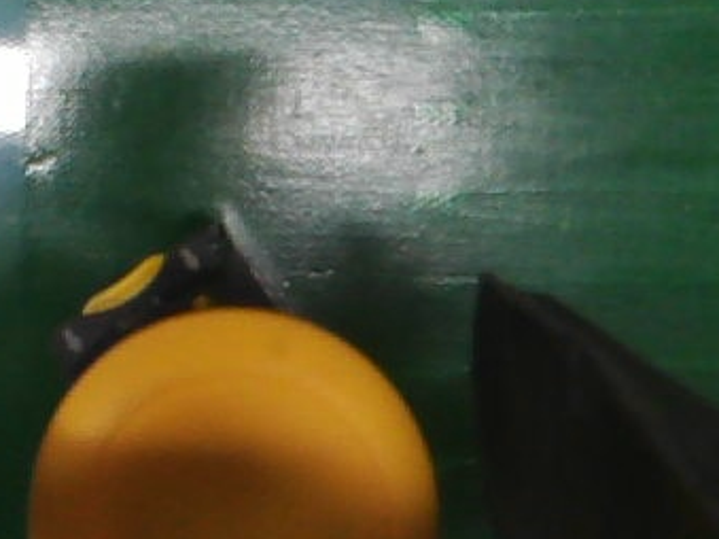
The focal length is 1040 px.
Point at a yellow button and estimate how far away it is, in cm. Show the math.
Location: (236, 482)
Opposite edges: (32, 495), (435, 495)
Span in pixels = 435 - 32 = 403 px
Actual span ~ 4.4 cm
Distance = focal length * actual span / span in pixels = 1040 * 4.4 / 403 = 11.4 cm
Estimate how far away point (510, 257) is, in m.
0.17
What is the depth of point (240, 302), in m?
0.15
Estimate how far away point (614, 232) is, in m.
0.17
